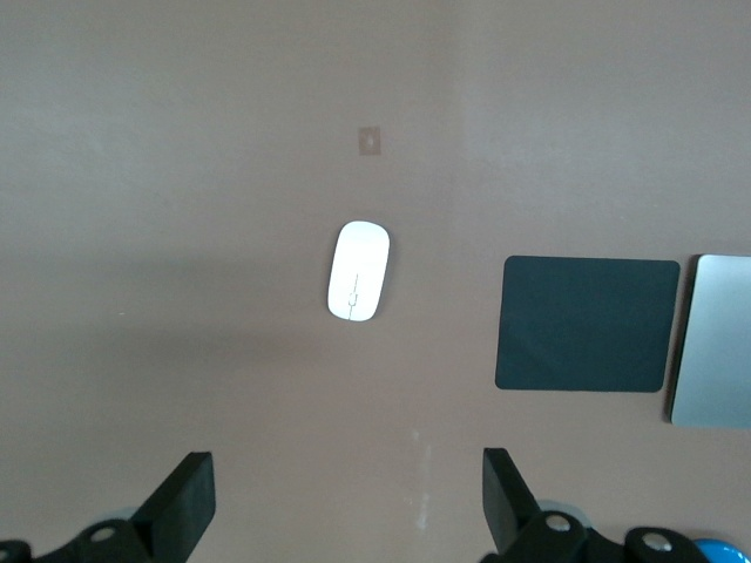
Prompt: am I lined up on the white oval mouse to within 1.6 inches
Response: No

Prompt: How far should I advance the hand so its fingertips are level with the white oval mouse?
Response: 14.0 inches

